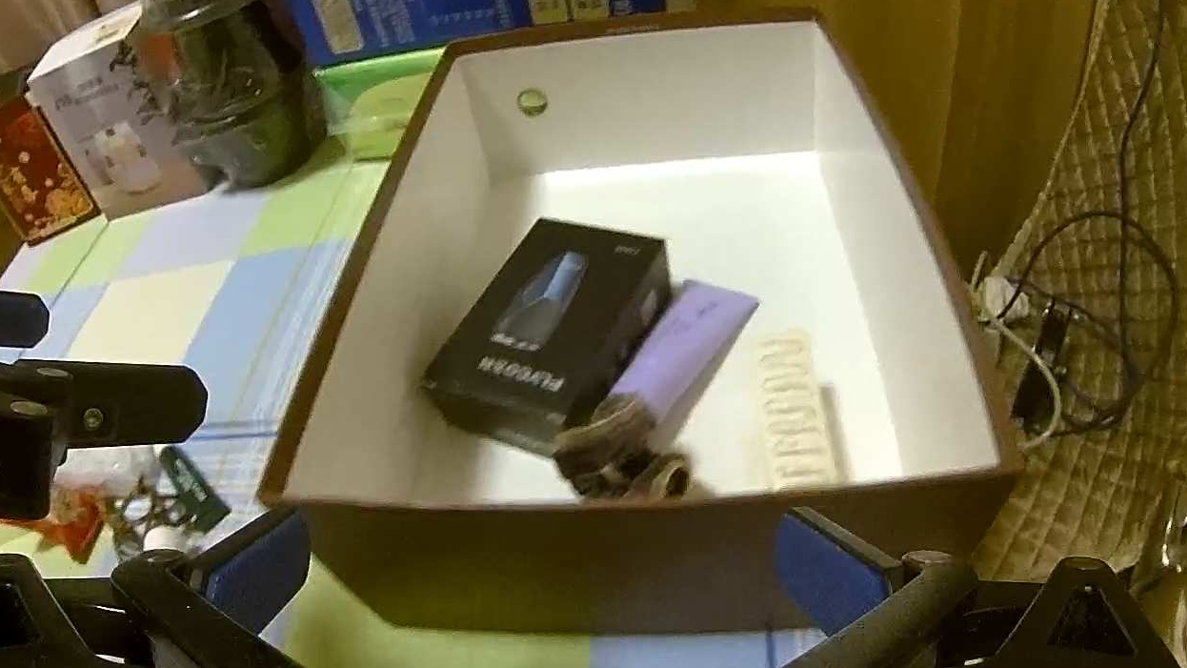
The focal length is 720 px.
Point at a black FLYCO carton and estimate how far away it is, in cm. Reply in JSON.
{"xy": [535, 355], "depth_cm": 33.7}
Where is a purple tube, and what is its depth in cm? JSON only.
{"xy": [705, 316], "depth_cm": 37.3}
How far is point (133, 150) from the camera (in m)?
0.573
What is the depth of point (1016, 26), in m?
0.616
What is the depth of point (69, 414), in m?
0.116
